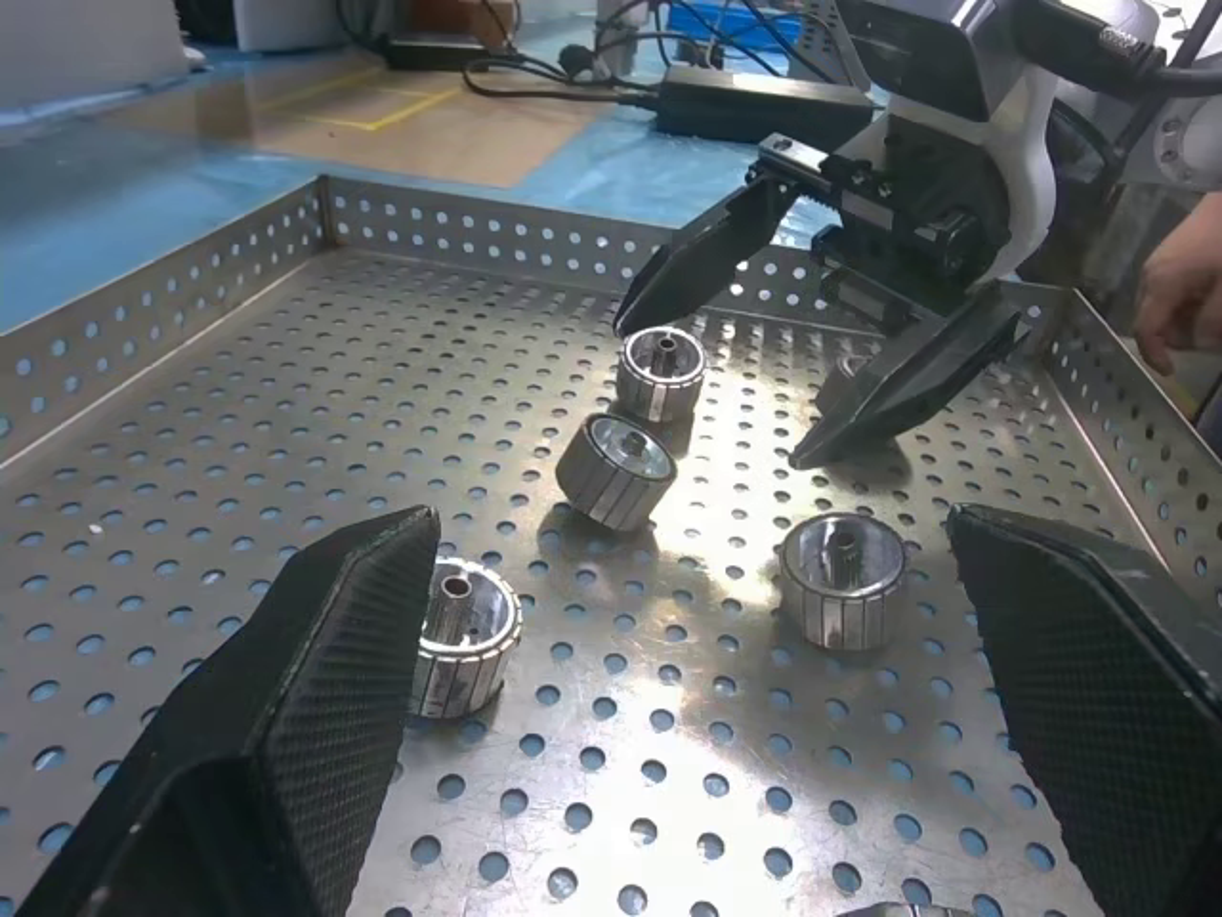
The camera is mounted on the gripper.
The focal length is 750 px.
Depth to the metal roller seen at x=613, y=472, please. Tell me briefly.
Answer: 23.2 cm or so.
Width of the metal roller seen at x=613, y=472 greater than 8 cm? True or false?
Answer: false
